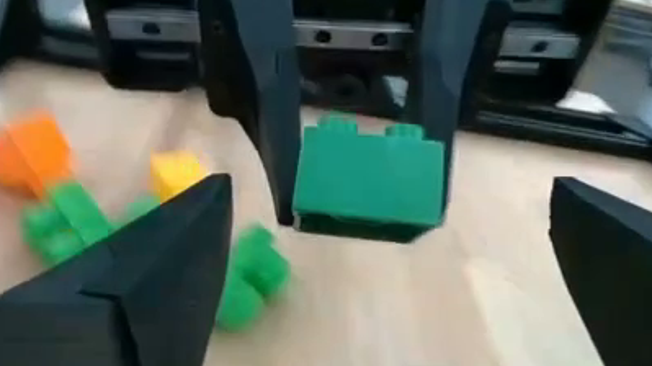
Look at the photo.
right shift needed to reach the yellow brick at column 177, row 172? Yes or no? -> no
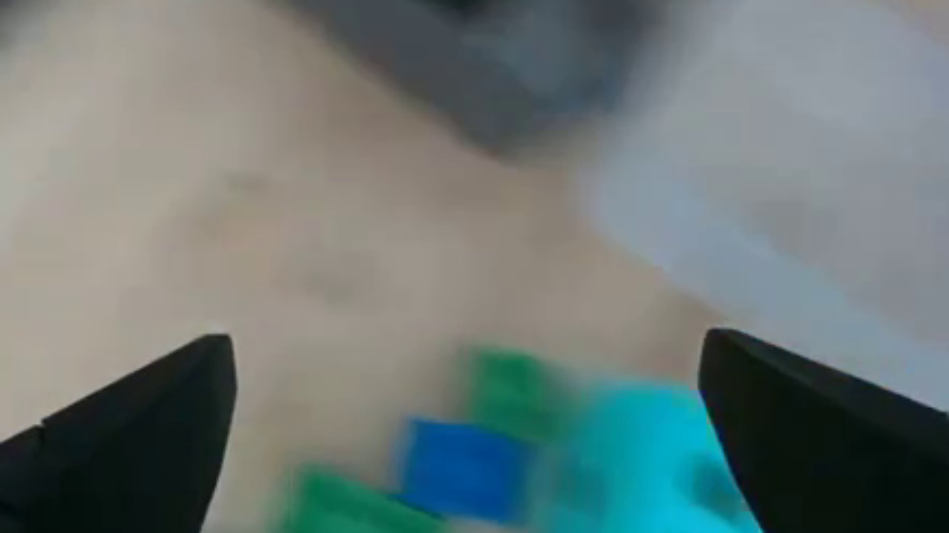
right shift needed to reach the blue brick at column 464, row 462? Yes or no? -> yes
